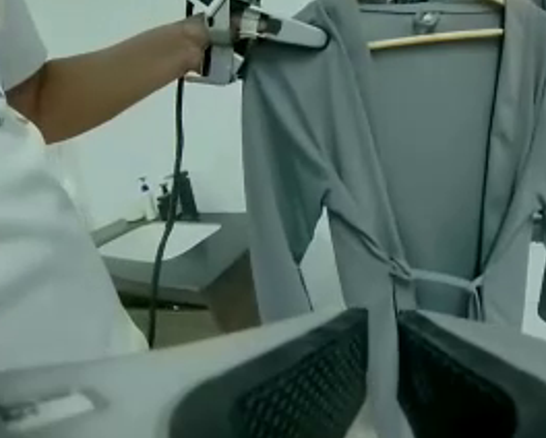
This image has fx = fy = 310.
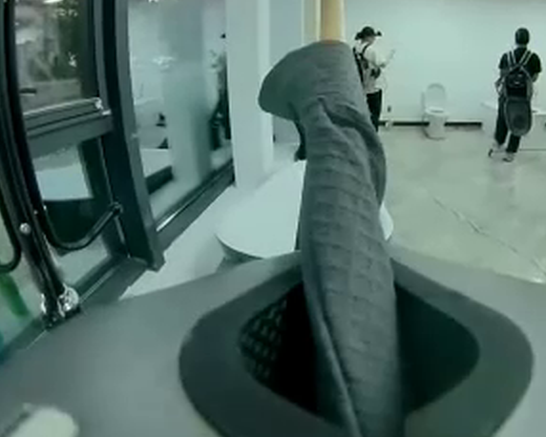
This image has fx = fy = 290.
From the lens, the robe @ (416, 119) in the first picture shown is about 351 mm away.
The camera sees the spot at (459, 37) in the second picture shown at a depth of 3012 mm.
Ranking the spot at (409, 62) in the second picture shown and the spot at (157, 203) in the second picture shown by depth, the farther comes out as the spot at (409, 62) in the second picture shown.
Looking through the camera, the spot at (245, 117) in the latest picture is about 1584 mm away.
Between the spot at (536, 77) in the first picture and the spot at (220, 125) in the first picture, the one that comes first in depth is the spot at (536, 77) in the first picture.
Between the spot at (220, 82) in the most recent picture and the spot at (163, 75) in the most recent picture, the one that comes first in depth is the spot at (163, 75) in the most recent picture.
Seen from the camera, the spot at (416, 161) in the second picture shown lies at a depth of 3004 mm.
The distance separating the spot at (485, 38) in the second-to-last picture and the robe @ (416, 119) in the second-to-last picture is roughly 143 mm.
